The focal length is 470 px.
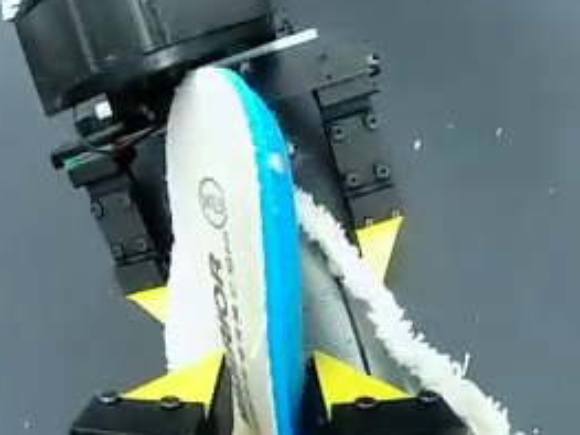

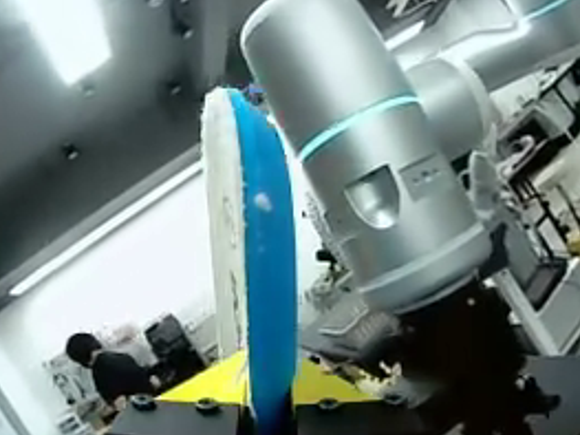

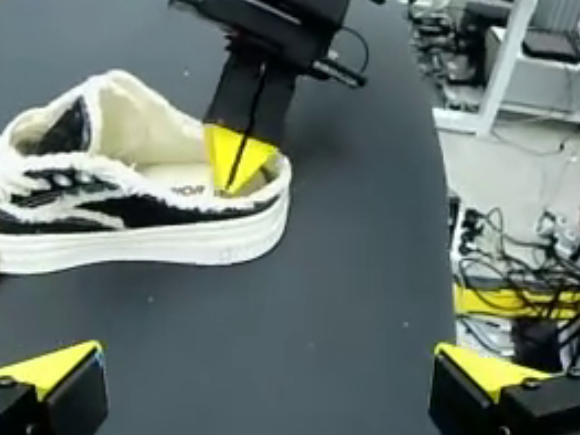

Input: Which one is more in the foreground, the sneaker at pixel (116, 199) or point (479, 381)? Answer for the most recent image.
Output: point (479, 381)
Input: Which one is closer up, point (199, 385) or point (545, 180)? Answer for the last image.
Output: point (199, 385)
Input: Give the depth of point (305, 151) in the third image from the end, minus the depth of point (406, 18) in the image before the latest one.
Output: -5.141 m
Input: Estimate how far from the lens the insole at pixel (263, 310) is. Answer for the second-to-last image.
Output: 0.088 m
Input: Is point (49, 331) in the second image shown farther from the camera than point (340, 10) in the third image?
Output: yes
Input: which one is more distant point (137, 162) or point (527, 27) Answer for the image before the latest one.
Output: point (137, 162)
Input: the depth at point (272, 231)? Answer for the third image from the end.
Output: 0.092 m
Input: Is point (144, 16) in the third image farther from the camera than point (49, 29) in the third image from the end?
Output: yes
